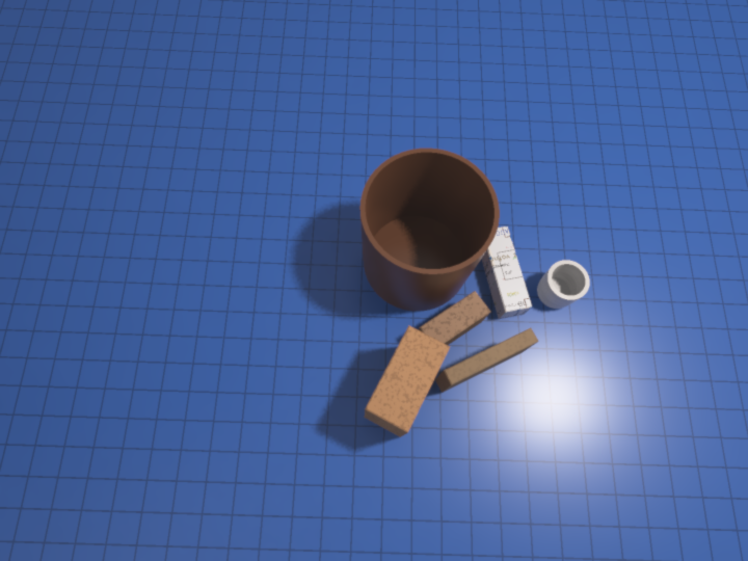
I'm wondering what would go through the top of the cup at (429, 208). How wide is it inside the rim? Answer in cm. 8.5 cm
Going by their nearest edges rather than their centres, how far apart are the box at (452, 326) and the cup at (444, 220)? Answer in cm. 0.8 cm
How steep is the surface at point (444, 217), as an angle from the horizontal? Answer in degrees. 88°
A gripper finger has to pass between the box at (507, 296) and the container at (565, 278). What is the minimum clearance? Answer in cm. 1.5 cm
